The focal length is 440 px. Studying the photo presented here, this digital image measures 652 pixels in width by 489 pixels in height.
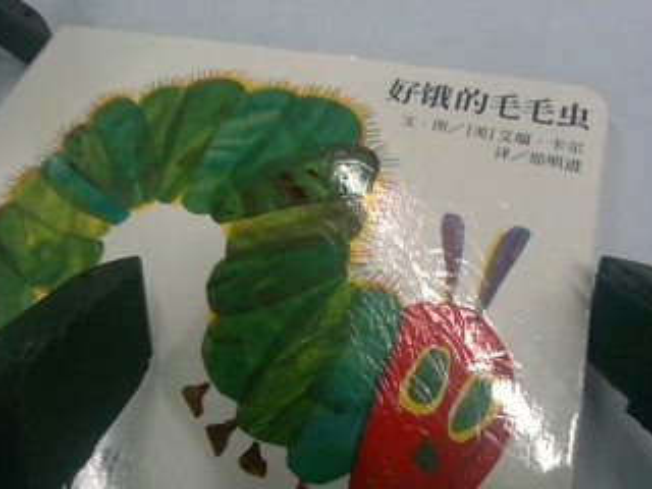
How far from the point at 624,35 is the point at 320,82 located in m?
0.092

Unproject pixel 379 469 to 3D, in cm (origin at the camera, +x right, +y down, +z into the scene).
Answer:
(1.0, 4.3, 8.5)

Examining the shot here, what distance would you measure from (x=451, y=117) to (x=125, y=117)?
95 millimetres

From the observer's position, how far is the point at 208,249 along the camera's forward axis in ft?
0.361

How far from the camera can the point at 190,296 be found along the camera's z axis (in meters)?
0.105

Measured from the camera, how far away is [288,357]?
9.6cm

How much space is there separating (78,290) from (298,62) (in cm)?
9.3

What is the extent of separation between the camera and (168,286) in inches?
4.23

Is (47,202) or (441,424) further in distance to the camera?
(47,202)

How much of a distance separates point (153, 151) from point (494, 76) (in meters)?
0.097

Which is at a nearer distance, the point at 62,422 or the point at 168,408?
the point at 62,422

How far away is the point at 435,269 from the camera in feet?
0.328

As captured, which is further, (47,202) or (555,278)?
(47,202)

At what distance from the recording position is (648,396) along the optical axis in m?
0.071

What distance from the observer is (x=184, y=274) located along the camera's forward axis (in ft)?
0.355

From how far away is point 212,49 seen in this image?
14.0 cm

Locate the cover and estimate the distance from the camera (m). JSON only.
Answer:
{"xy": [322, 296], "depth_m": 0.101}

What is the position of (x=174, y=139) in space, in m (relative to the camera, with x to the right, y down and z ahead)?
(-0.043, -0.030, 0.126)
